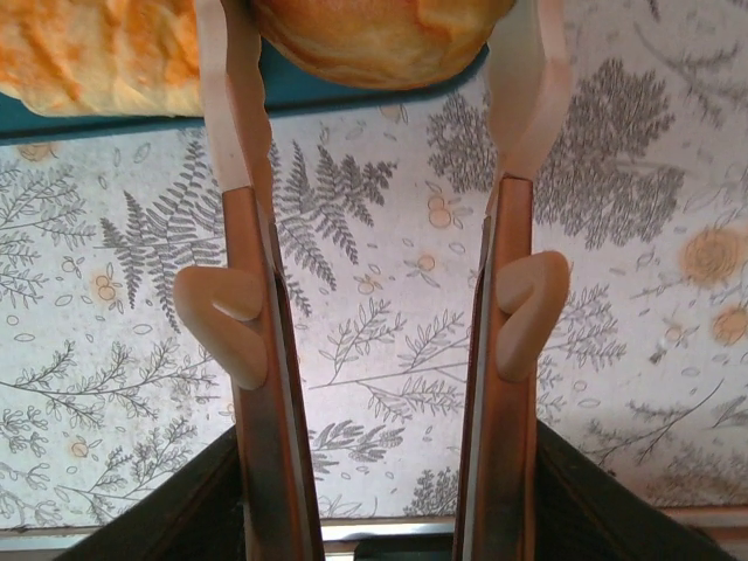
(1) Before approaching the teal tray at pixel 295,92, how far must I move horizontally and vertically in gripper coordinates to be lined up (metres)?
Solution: It's 0.042 m left and 0.056 m up in the gripper's frame.
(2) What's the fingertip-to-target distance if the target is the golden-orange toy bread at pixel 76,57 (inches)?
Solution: Looks like 7.4 in.
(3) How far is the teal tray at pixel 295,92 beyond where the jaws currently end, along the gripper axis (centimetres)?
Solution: Close to 16.7 cm.
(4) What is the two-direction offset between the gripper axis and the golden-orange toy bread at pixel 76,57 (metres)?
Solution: It's 0.119 m left and 0.072 m up.
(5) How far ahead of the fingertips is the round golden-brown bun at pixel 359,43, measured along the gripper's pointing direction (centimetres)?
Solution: 4.8 cm or so.
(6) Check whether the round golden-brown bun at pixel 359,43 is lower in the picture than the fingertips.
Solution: No.
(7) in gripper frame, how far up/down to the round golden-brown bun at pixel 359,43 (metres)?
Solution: Go 0.074 m up.
